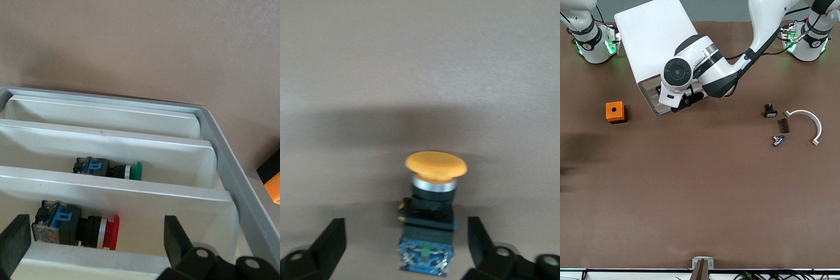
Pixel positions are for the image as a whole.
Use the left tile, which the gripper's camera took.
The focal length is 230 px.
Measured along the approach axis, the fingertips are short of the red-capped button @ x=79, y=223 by 4.3 cm.
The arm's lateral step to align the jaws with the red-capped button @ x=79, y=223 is 2.0 cm left.
